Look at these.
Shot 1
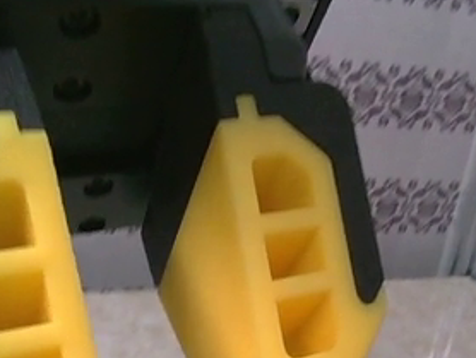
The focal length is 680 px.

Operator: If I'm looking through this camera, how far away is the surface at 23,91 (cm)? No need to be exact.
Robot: 10
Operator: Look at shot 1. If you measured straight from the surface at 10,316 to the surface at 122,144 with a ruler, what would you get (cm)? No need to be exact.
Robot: 5
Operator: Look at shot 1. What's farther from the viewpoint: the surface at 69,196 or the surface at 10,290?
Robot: surface at 69,196
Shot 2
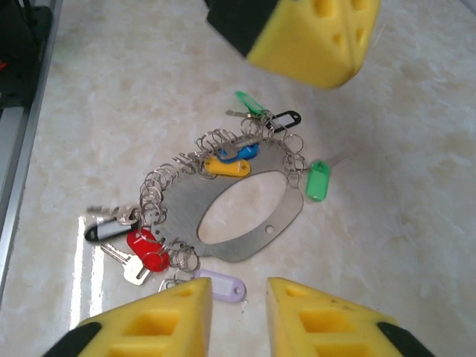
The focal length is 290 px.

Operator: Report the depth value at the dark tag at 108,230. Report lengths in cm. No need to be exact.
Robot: 27
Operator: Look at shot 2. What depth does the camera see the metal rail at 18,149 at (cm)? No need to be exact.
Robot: 31
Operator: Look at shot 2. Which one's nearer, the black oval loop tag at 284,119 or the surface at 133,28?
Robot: black oval loop tag at 284,119
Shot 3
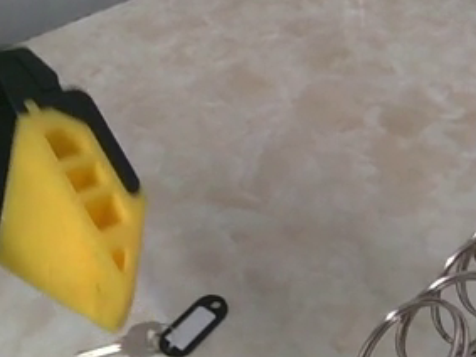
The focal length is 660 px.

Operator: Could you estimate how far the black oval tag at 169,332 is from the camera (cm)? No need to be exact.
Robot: 40
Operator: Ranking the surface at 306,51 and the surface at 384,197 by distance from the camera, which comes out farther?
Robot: surface at 306,51
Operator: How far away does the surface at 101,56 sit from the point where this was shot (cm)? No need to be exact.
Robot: 65
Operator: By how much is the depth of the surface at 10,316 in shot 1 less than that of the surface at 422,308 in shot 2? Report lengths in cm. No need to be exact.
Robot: 16
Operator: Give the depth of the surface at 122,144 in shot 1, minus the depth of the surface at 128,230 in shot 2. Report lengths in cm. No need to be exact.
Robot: -13
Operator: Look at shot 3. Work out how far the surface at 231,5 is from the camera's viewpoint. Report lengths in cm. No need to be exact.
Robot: 68
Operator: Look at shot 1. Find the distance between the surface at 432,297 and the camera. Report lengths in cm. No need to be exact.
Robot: 74
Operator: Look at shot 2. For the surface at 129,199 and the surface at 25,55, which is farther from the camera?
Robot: surface at 25,55
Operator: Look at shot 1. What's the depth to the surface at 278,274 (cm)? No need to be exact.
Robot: 12
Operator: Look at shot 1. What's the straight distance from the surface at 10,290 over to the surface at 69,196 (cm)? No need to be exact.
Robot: 5
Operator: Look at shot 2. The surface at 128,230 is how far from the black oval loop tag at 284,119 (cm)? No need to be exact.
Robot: 22
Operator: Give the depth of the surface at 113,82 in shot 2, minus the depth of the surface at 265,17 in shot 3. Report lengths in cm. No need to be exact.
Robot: -28
